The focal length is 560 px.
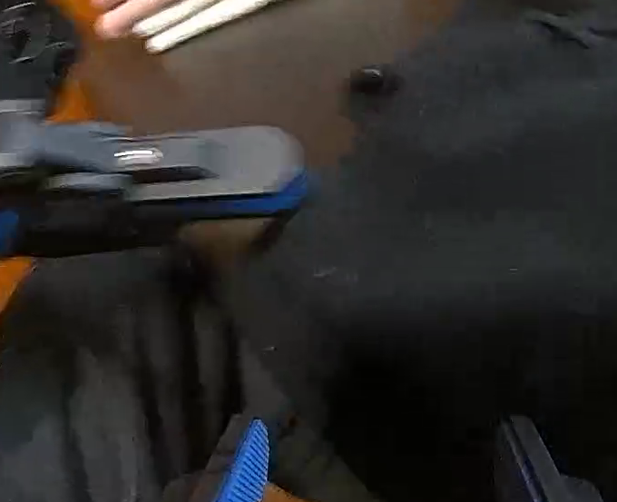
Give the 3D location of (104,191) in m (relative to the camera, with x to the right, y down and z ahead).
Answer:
(-0.057, -0.017, 0.149)

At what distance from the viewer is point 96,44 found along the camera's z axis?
0.614 meters

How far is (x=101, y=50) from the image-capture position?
0.586 m

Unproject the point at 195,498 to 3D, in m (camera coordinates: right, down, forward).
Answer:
(-0.020, 0.042, 0.087)

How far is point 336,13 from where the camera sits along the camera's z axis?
377 mm

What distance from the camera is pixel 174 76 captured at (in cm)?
41.8

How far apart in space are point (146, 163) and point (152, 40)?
365mm

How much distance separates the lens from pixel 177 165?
15.3 centimetres

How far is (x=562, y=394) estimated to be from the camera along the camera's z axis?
0.127 metres

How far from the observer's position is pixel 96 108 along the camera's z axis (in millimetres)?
464

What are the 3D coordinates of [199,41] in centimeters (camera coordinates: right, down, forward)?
(-9.7, -17.9, 45.2)

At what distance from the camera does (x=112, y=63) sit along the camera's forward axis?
52.5 cm

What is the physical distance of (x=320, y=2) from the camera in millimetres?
405
